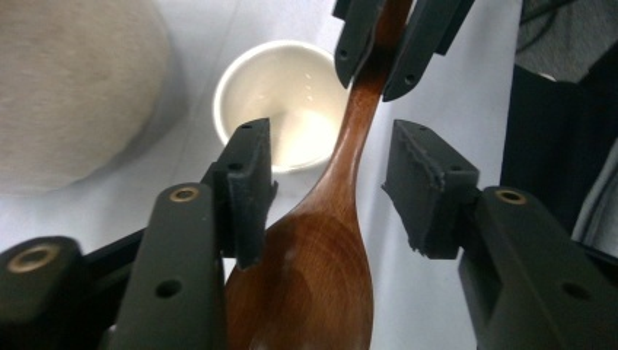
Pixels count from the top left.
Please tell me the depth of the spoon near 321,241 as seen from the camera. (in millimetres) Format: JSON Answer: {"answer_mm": 93}
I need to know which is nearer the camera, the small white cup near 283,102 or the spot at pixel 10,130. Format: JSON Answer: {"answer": "spot at pixel 10,130"}
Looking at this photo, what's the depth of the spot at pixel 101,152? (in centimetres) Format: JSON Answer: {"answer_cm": 17.8}
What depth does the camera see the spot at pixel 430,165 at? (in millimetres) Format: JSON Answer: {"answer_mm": 83}
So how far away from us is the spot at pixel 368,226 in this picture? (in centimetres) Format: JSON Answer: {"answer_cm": 19.3}
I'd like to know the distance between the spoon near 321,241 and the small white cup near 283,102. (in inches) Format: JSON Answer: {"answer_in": 4.7}
